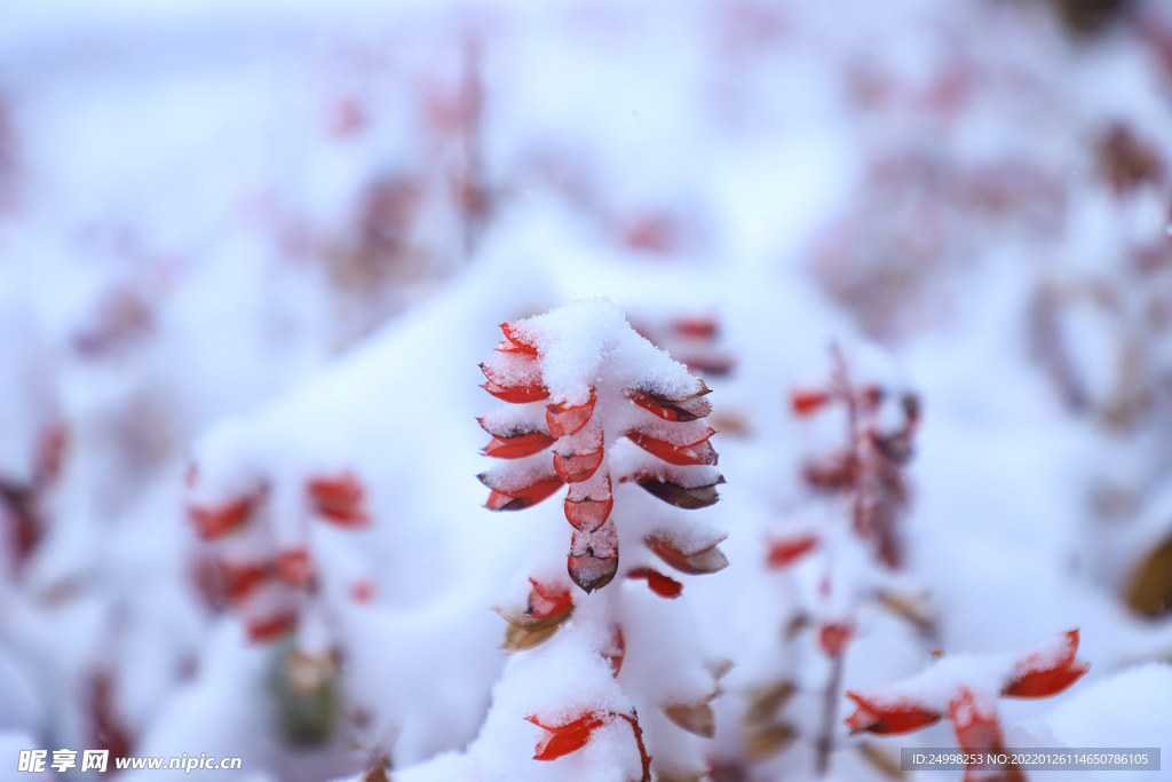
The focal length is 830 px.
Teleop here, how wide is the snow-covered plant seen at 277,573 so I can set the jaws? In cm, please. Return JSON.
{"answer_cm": 7.6}
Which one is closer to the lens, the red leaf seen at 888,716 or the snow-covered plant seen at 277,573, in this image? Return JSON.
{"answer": "red leaf"}
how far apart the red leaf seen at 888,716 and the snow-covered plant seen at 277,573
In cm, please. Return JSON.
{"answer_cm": 25.5}
